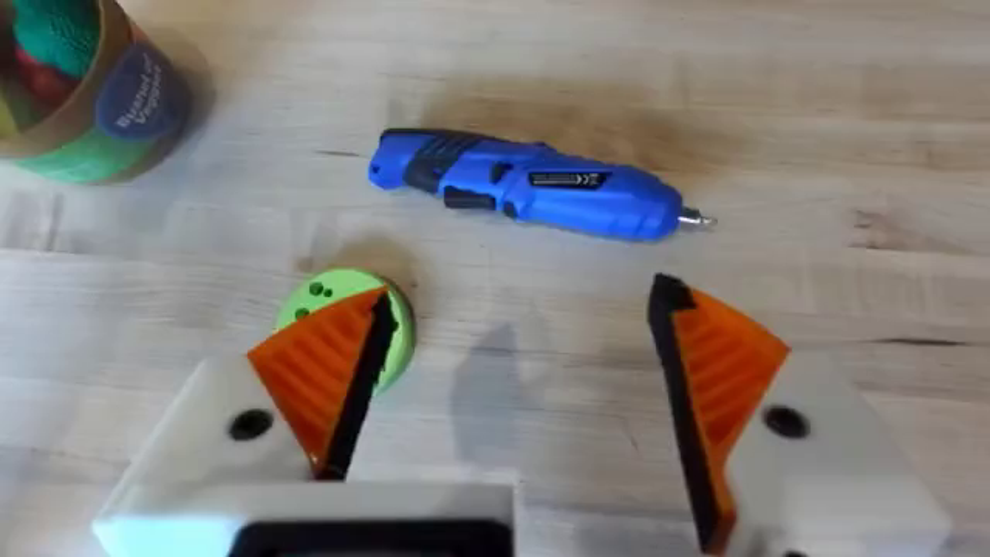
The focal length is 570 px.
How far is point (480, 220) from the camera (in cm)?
40.5
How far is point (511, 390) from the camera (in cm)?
37.7
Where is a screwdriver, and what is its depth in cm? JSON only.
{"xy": [526, 184], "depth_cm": 36.3}
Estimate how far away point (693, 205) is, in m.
0.394
